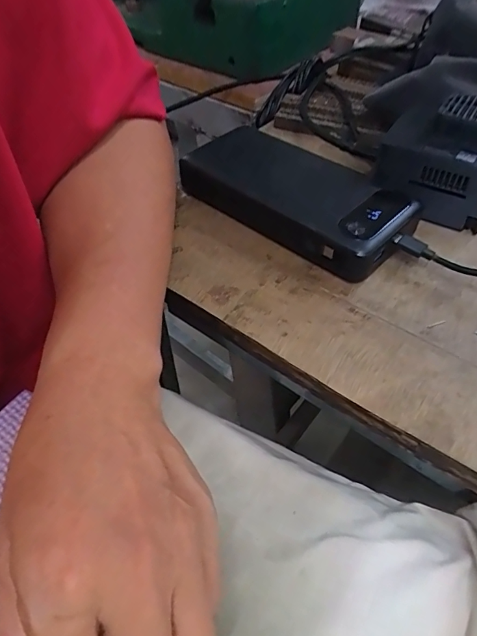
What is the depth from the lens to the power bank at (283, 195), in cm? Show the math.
Opposite edges: (196, 147), (394, 250)
Real size across the line of sight ≈ 14.6 cm
Apparent size = √((394 − 196)² + (250 − 147)²) = 223 px
Focal length ≈ 440 px
Depth = focal length × real size ÷ apparent size = 440 × 14.6 ÷ 223 = 28.8 cm
